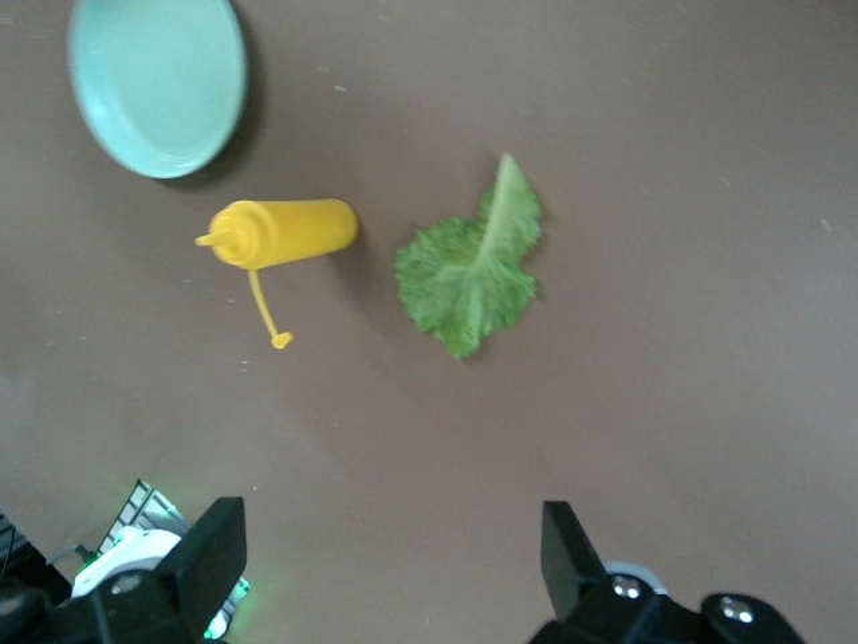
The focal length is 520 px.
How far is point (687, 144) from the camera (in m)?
0.379
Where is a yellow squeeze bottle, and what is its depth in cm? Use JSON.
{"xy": [255, 235], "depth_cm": 34.7}
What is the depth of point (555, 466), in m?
0.469
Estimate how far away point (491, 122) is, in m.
0.420
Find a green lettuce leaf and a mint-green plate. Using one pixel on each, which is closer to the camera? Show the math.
Green lettuce leaf: pixel (465, 289), depth ≈ 44.0 cm
Mint-green plate: pixel (156, 66), depth ≈ 50.4 cm
Comparison: 44.0 < 50.4
Answer: green lettuce leaf
